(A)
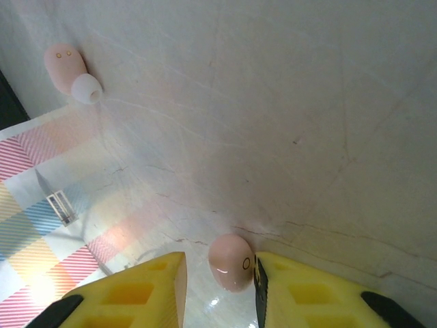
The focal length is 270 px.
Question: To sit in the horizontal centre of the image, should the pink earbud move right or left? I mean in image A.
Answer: Right.

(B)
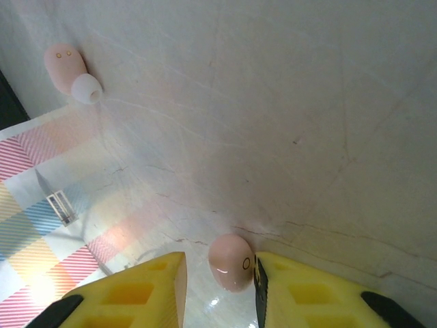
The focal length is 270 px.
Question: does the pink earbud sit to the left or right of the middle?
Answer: Left.

